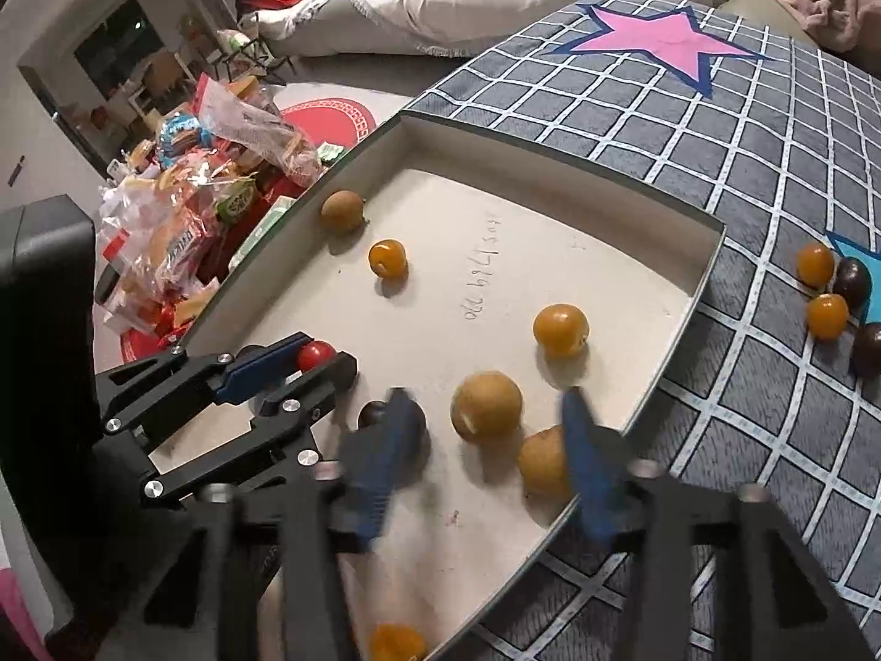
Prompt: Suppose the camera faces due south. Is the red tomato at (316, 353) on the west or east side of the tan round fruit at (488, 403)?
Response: east

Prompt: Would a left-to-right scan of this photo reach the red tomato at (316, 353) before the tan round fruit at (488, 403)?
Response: yes

